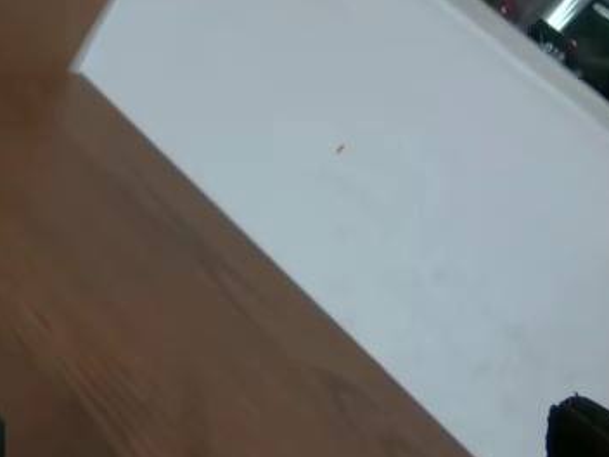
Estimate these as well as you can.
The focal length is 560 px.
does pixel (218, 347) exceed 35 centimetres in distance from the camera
yes
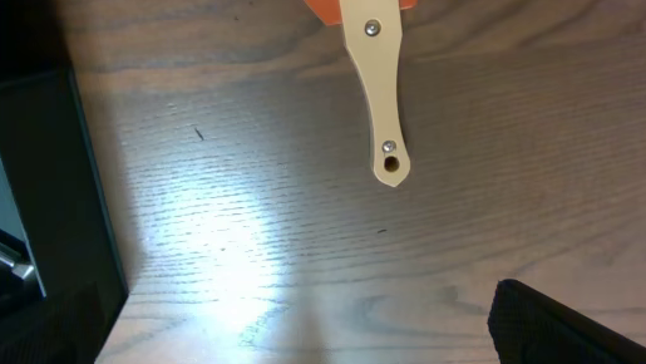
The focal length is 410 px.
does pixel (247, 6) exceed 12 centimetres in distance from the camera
yes
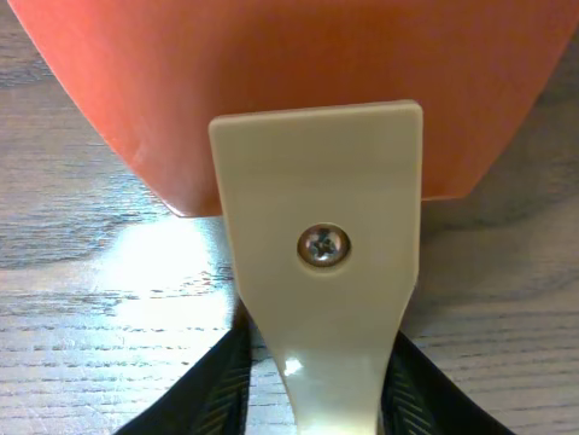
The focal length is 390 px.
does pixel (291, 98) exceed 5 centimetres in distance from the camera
yes
